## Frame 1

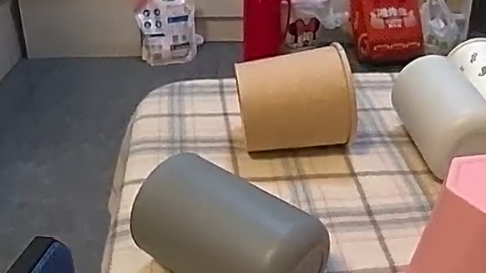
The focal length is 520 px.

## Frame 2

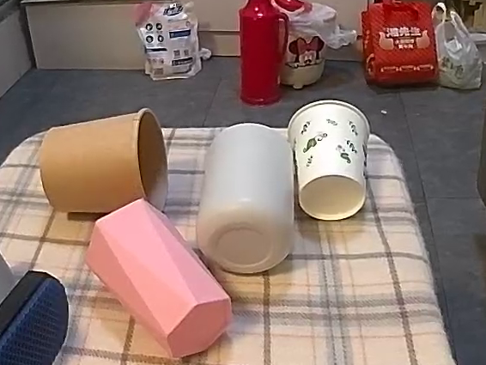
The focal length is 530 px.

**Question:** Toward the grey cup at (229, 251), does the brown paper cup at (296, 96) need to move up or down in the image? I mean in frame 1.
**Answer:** Down

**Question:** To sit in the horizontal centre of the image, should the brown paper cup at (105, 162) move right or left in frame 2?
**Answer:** Right

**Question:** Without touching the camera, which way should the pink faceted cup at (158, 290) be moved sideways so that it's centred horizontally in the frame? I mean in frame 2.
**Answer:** Right

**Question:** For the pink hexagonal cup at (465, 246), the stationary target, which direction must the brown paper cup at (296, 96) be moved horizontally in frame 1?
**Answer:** Right

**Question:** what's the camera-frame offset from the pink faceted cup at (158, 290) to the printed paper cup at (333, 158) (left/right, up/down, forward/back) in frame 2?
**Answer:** Right: 4 inches, up: 3 inches and forward: 4 inches

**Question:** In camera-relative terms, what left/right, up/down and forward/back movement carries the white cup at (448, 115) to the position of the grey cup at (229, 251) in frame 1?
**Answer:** Left: 6 inches, down: 3 inches and back: 5 inches

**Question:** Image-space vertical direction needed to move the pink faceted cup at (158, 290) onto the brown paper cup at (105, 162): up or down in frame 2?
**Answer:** Up

